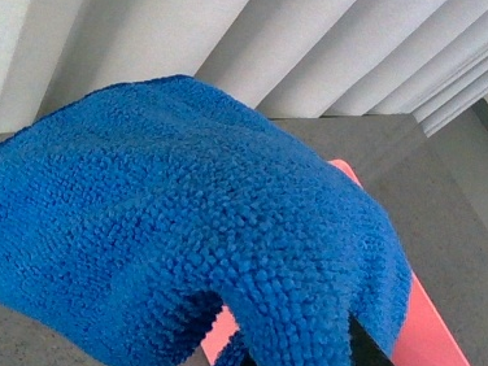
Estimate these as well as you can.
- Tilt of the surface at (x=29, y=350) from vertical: 90°
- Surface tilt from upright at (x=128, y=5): 9°
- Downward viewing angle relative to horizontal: 40°
